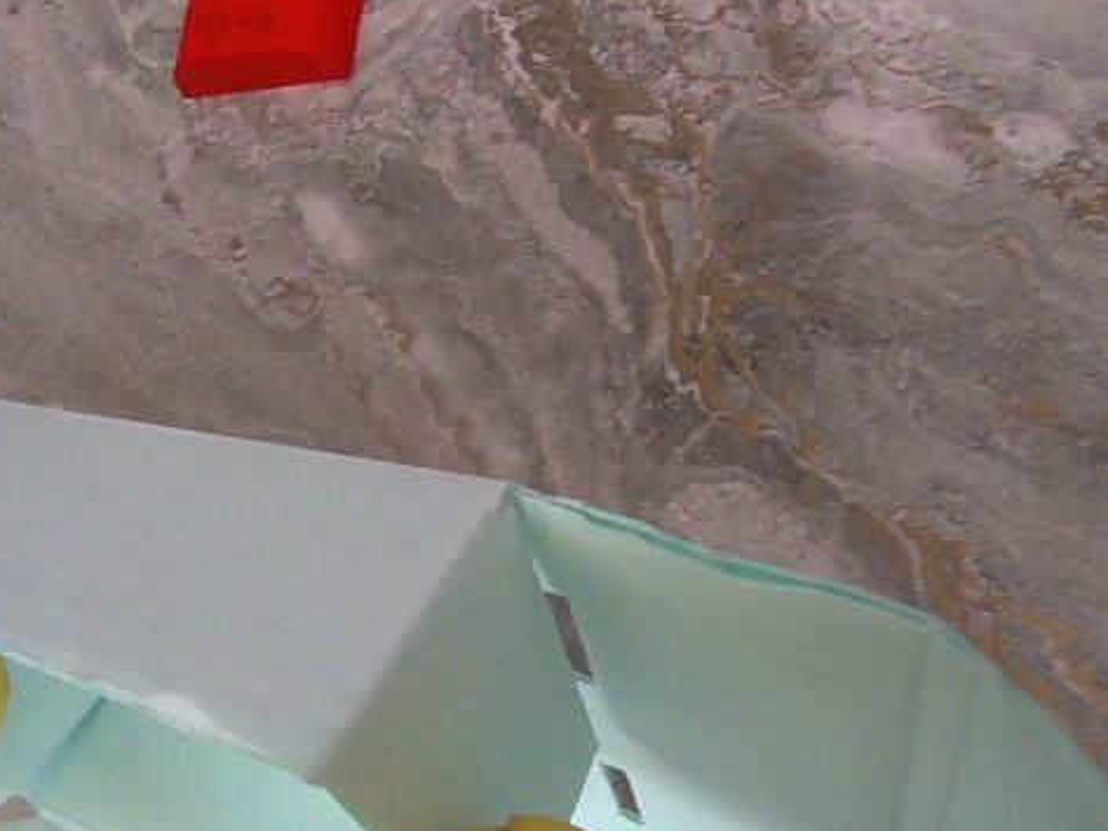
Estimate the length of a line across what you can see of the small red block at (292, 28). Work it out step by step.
Physical span ~ 5.8 cm
Opposite edges: (181, 28), (360, 28)
Apparent span = 360 - 181 = 179 px
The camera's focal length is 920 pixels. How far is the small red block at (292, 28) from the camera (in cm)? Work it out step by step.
Distance = focal length * physical span / apparent span = 920 * 5.8 / 179 = 29.8 cm
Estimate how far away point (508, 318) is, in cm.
25.2
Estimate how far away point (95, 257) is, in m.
0.311
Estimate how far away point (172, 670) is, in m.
0.091
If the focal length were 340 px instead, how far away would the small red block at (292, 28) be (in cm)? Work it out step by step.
Distance = focal length * physical span / apparent span = 340 * 5.8 / 179 = 11.0 cm
